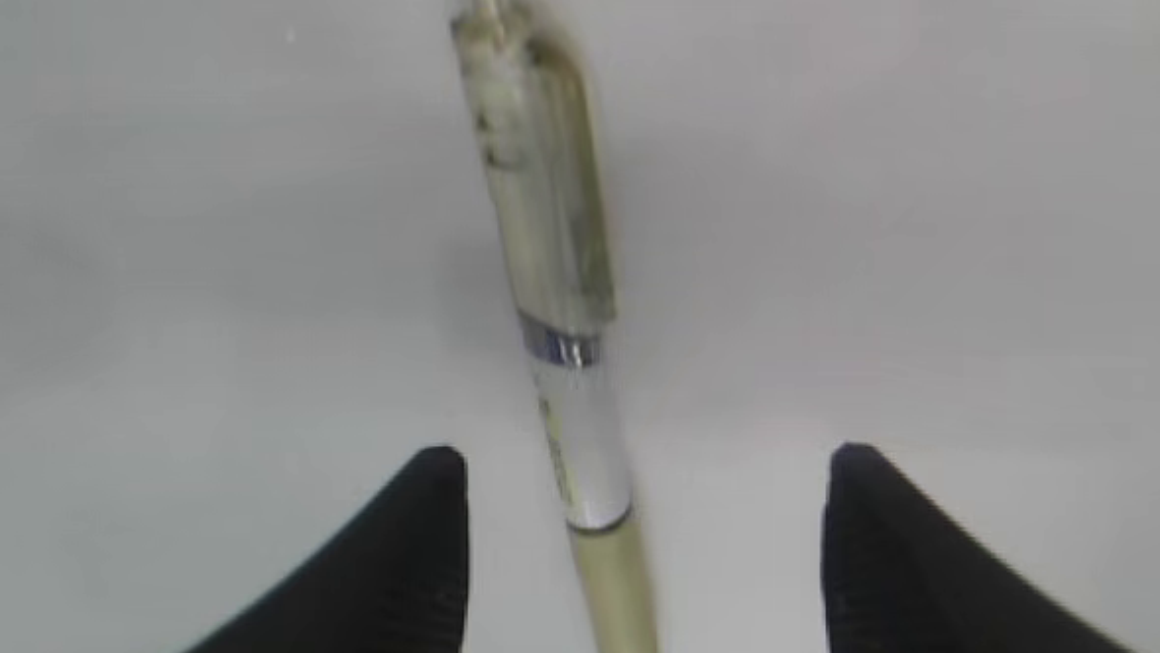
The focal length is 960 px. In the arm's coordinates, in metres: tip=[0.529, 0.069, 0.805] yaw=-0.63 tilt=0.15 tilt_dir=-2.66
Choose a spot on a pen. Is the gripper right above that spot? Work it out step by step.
Pen: pixel (522, 79)
Spot straight below the gripper: (661, 350)
Offset right in the image ≈ -0.020 m
Offset up in the image ≈ 0.046 m
Image right, in the arm's axes = (cos(yaw), sin(yaw)) = (cos(-0.63), sin(-0.63)) = (0.808, -0.589)
Image up, in the arm's axes = (-sin(yaw), cos(yaw)) = (0.589, 0.808)
Move = offset right * image right + offset up * image up = -0.020 * (0.808, -0.589) + 0.046 * (0.589, 0.808) = (0.011, 0.049) m
Target = tip + move = (0.529, 0.069) + (0.011, 0.049) = (0.540, 0.118) m
Length of the move = sqrt(0.011^2 + 0.049^2) = 0.050 m
Lined up (within 0.02 m)? 0.050 >= 0.02, so no
